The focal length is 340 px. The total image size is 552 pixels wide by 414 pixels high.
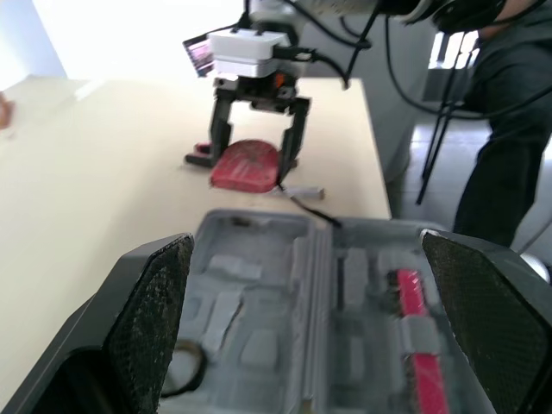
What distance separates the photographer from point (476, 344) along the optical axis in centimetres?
7.7

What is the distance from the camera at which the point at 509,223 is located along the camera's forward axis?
874 millimetres

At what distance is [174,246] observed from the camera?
0.292 ft

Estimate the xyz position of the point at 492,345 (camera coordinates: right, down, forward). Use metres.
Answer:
(0.045, 0.029, 0.071)

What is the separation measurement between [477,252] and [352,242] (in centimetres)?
25.0

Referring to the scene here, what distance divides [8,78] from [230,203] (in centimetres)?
69.4

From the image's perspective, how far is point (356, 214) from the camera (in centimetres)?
36.6

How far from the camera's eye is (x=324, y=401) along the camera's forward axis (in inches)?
8.26

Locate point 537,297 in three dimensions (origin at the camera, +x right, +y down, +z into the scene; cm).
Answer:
(4.8, 1.7, 6.2)

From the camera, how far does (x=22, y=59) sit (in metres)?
0.763

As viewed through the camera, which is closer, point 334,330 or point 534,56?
point 334,330

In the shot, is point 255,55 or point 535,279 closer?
point 535,279

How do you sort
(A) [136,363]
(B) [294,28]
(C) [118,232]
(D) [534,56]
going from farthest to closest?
(D) [534,56], (C) [118,232], (B) [294,28], (A) [136,363]

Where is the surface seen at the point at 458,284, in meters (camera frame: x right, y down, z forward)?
(0.045, 0.020, 0.085)

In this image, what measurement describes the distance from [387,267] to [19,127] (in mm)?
648

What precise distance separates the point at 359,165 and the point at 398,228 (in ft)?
0.435

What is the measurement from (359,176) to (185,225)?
21.6 cm

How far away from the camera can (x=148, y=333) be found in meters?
0.069

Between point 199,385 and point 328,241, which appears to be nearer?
point 199,385

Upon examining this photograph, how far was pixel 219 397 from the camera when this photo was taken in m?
0.220

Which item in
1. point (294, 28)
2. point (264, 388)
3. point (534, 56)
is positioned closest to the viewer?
point (264, 388)

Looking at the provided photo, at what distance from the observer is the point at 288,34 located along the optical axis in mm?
288

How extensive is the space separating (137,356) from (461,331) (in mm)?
75
